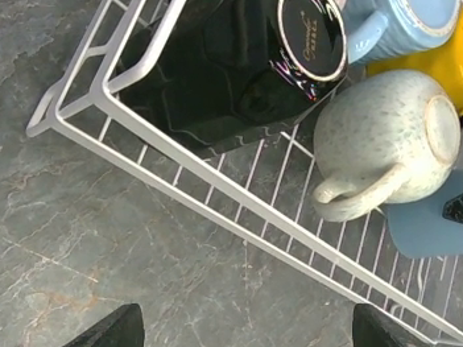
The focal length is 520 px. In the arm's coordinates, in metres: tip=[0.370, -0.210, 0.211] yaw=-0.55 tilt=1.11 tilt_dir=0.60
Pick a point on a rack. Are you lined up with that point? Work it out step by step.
Rack: pixel (219, 188)
Spot straight below the gripper: (33, 297)
Gap right in the picture ≈ 0.065 m
Gap up in the picture ≈ 0.057 m
Picture right, in the arm's axes = (cos(yaw), sin(yaw)) = (cos(-0.55), sin(-0.55)) = (0.853, -0.523)
Picture up, in the arm's axes = (-sin(yaw), cos(yaw)) = (0.523, 0.853)
Move = gap right · picture right + gap up · picture up = 0.065 · (0.853, -0.523) + 0.057 · (0.523, 0.853) = (0.085, 0.015) m
Goal = tip + move = (0.370, -0.210) + (0.085, 0.015) = (0.455, -0.195) m
Length of the move = √(0.085² + 0.015²) = 0.086 m
Lined up (within 0.02 m)? 0.086 ≥ 0.02, so no
